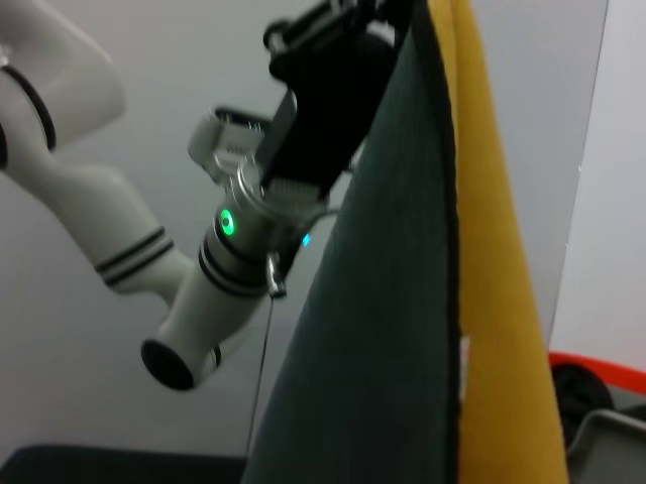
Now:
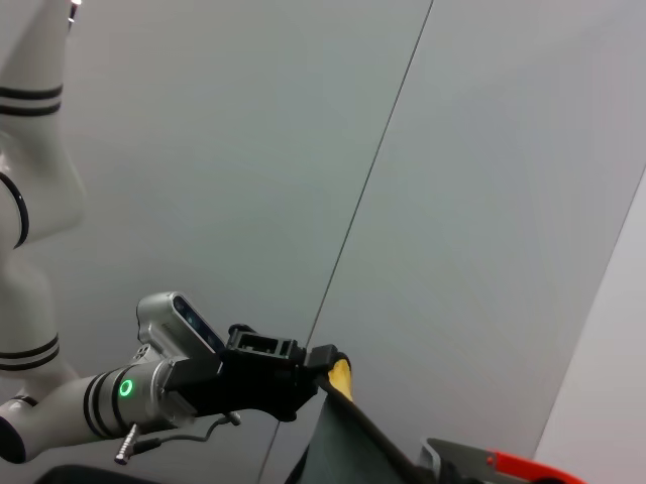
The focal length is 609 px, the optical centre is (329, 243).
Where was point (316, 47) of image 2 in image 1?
out of view
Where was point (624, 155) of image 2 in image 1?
[577, 19]
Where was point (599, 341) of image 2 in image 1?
[590, 219]
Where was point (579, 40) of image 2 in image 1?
out of view
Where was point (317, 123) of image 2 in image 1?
[238, 32]
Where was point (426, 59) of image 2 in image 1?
out of view
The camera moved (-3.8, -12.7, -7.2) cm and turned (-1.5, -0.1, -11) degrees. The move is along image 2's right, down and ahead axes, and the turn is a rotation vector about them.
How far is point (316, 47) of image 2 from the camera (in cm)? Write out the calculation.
Same point in image 1: out of view, so can't triangulate
Depth ≈ 77.4 cm
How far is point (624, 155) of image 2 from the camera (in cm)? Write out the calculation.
Same point in image 1: (577, 19)
Lens distortion: small
Without the rotation = (577, 19) rotated by (1.5, 0.1, 11) degrees = (621, 53)
Disparity in y = 53 - 155 = -102 px
Pixels from centre = 53 - 243 = -190 px
Depth = (focal length × move down - pixels from centre × move ahead) / disparity = (609 × (-12.7) - (-190) × (-7.2)) / (-102) = (-7734.3 - 1368) / (-102) = -9102.3 / (-102) = 89.2 cm
